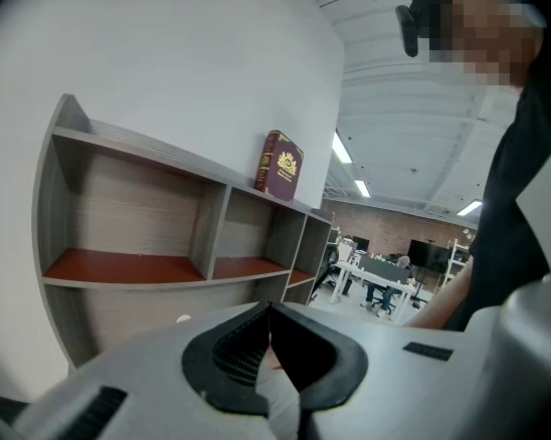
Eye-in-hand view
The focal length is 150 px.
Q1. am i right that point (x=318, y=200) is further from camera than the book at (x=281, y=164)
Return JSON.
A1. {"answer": true}

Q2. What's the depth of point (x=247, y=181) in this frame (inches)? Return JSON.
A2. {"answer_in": 18.3}

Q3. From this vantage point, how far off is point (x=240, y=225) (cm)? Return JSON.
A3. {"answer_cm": 48.6}

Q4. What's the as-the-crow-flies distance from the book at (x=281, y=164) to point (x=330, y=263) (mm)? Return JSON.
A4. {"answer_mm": 878}

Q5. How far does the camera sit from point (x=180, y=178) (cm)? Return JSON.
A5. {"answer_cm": 32.3}

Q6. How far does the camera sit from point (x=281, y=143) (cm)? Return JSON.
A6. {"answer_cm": 46.7}

